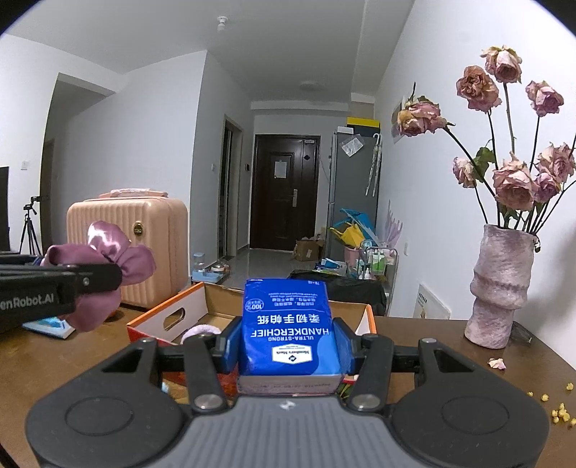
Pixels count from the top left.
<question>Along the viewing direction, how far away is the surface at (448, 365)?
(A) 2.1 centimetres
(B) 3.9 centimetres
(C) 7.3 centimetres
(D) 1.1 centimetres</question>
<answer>C</answer>
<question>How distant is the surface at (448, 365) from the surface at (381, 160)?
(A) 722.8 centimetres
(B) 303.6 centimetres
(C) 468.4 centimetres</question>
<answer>B</answer>
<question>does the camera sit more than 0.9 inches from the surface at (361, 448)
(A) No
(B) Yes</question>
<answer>B</answer>
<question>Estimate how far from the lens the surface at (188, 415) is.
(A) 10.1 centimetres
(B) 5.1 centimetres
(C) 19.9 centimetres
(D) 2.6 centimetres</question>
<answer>B</answer>
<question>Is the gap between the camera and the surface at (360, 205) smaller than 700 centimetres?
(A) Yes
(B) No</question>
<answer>A</answer>
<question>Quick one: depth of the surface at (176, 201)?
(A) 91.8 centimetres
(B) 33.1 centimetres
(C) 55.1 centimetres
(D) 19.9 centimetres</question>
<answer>C</answer>
